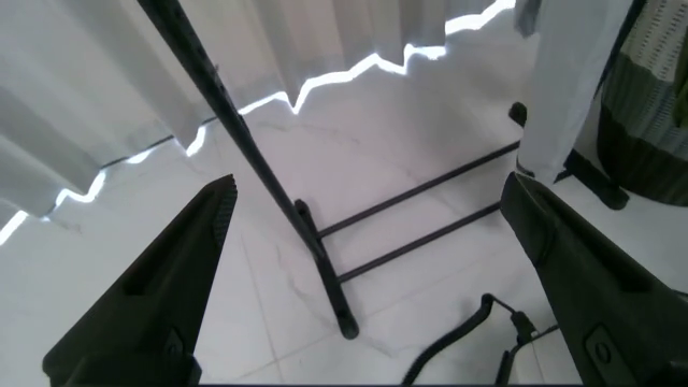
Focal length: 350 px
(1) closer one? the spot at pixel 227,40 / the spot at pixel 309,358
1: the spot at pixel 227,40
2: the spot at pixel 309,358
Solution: 2
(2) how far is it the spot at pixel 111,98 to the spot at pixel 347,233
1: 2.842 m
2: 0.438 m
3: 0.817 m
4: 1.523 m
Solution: 3
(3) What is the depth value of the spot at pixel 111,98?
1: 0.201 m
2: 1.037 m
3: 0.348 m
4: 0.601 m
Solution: 2
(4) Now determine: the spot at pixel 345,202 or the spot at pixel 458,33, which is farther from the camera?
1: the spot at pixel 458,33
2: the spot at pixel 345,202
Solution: 1
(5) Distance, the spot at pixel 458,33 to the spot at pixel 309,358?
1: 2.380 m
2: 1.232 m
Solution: 2
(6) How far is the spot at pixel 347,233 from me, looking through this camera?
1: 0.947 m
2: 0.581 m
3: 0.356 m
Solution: 1
